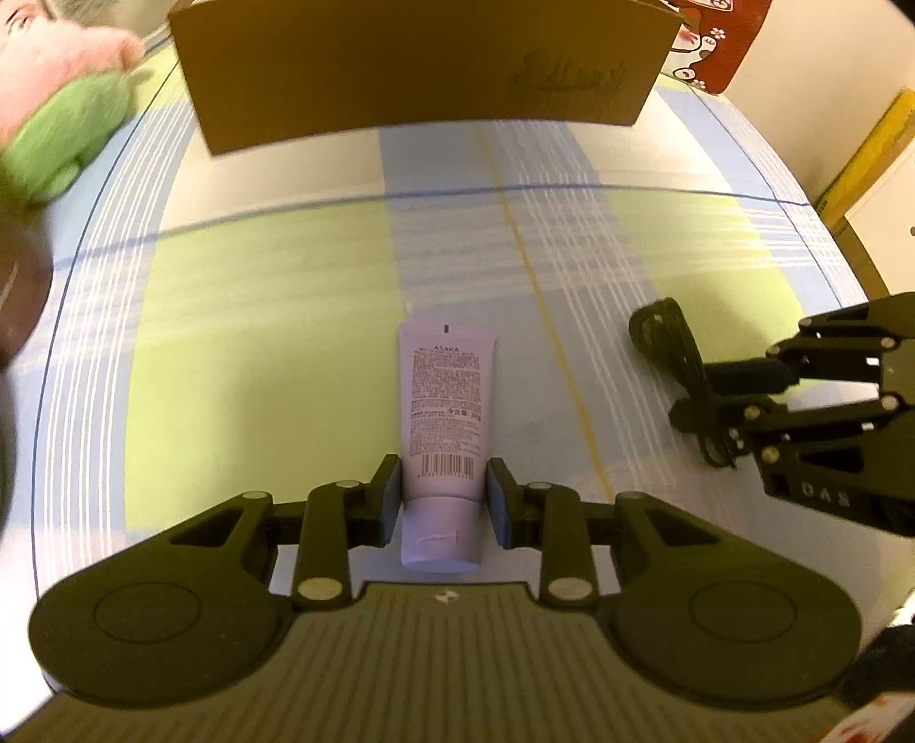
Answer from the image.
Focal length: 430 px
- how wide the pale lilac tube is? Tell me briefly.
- About 3.2cm.
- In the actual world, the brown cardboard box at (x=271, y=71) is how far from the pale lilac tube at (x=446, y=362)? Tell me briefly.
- I get 20.5cm.
